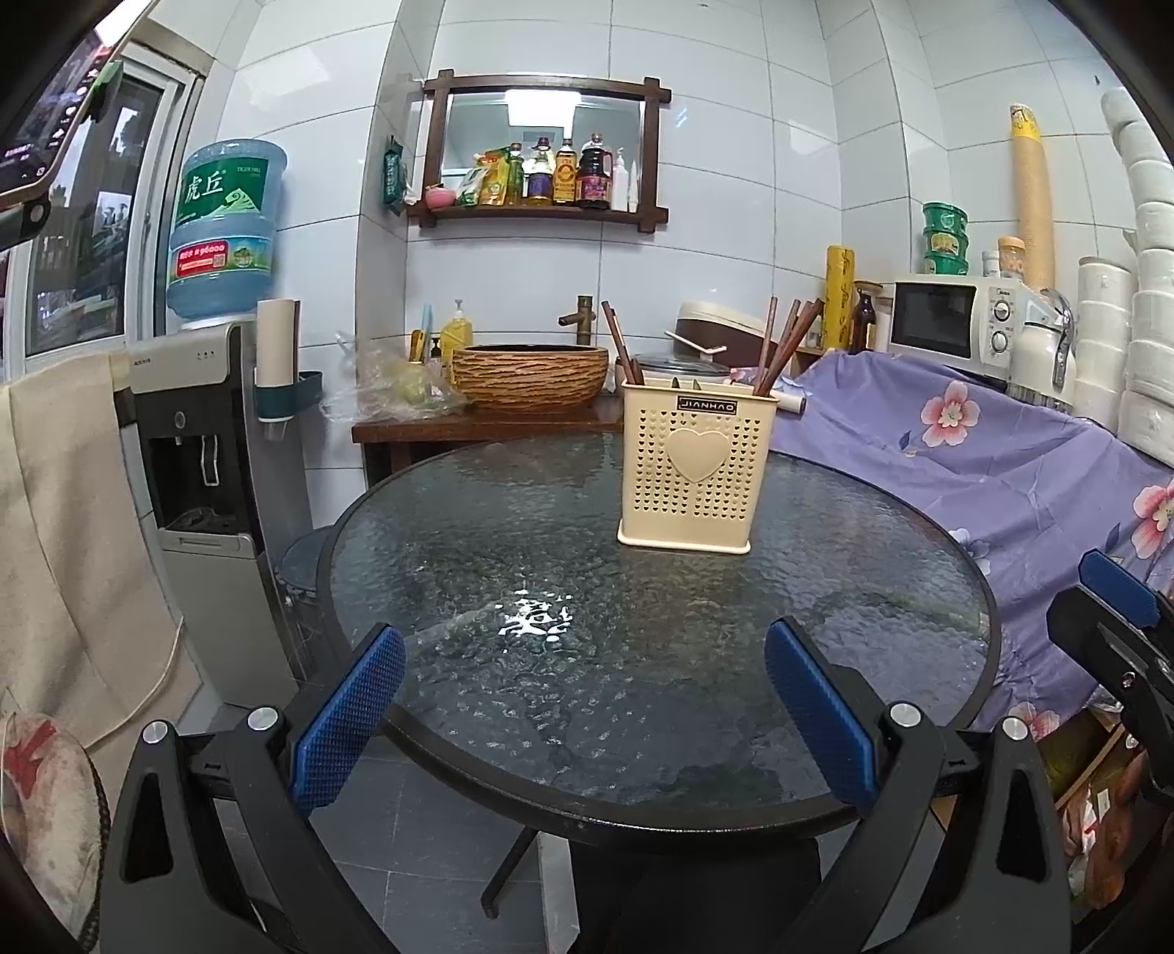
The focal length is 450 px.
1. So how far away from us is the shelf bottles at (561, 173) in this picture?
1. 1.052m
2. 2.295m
1
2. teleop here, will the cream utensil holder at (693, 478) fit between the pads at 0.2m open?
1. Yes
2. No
1
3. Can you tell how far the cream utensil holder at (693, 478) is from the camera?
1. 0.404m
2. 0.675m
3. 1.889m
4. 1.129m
1
